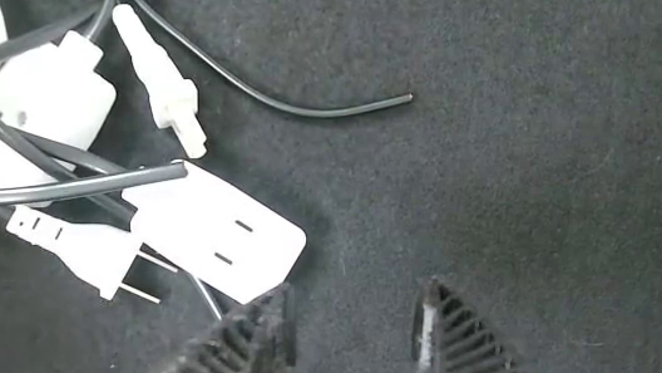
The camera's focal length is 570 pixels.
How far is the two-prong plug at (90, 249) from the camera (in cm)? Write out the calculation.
True span ≈ 1.9 cm
Edges: (74, 274), (108, 225)
Span in pixels = sqrt((108 - 74)^2 + (274 - 225)^2) = 60 px
Distance from the camera = focal length * true span / span in pixels = 570 * 1.9 / 60 = 18.1 cm
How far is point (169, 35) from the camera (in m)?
0.192
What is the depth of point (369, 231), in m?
0.197
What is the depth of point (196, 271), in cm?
17.6
